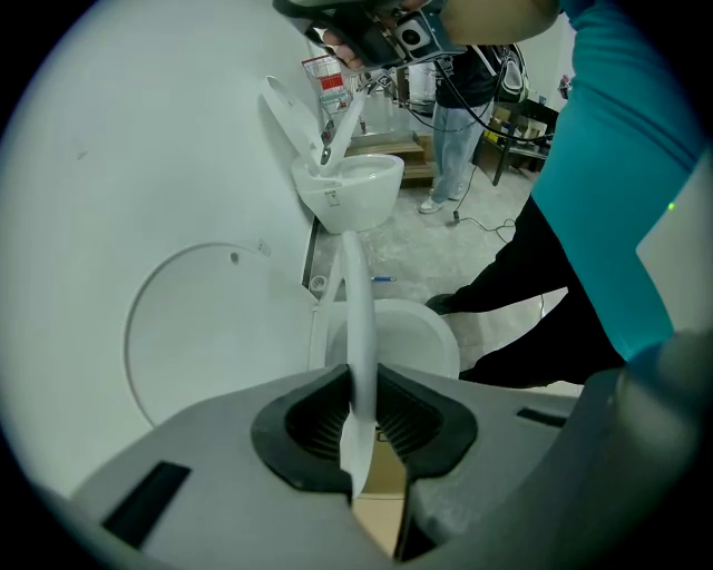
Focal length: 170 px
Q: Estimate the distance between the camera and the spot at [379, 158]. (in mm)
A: 912
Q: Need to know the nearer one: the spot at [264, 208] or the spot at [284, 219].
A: spot at [264, 208]
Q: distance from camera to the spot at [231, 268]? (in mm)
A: 236
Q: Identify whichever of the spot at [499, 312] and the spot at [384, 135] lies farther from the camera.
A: spot at [384, 135]
